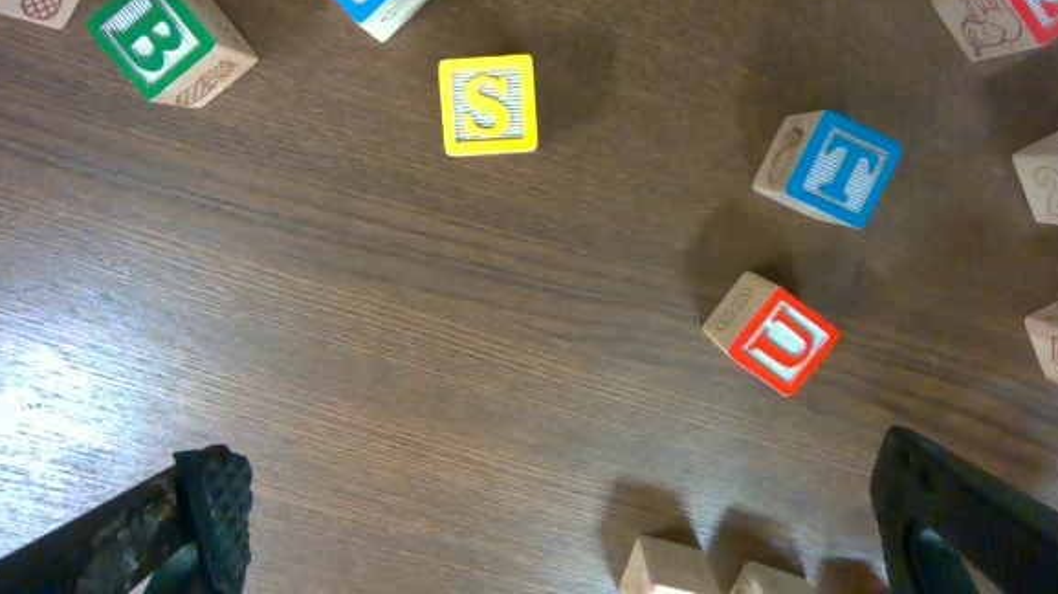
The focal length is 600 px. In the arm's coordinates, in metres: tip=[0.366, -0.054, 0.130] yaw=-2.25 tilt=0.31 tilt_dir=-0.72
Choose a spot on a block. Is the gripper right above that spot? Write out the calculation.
Block: pixel (165, 33)
Going straight down, the gripper lands at: (535, 300)
Gap right in the picture ≈ -0.118 m
Gap up in the picture ≈ 0.091 m
Picture right, in the arm's axes = (cos(yaw), sin(yaw)) = (cos(-2.25), sin(-2.25)) = (-0.628, -0.778)
Picture up, in the arm's axes = (-sin(yaw), cos(yaw)) = (0.778, -0.628)
Move = gap right · picture right + gap up · picture up = -0.118 · (-0.628, -0.778) + 0.091 · (0.778, -0.628) = (0.145, 0.035) m
New position = tip + move = (0.366, -0.054) + (0.145, 0.035) = (0.511, -0.019) m
Length of the move = √(0.145² + 0.035²) = 0.149 m
Lined up (within 0.02 m)? 0.149 ≥ 0.02, so no
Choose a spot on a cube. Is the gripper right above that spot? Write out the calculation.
Cube: pixel (829, 164)
Going straight down, the gripper lands at: (535, 300)
Gap right in the picture ≈ 0.097 m
Gap up in the picture ≈ 0.054 m
Picture right, in the arm's axes = (cos(yaw), sin(yaw)) = (cos(-2.25), sin(-2.25)) = (-0.628, -0.778)
Picture up, in the arm's axes = (-sin(yaw), cos(yaw)) = (0.778, -0.628)
Move = gap right · picture right + gap up · picture up = 0.097 · (-0.628, -0.778) + 0.054 · (0.778, -0.628) = (-0.019, -0.109) m
New position = tip + move = (0.366, -0.054) + (-0.019, -0.109) = (0.347, -0.163) m
Length of the move = √((-0.019)² + (-0.109)²) = 0.111 m
Lined up (within 0.02 m)? 0.111 ≥ 0.02, so no
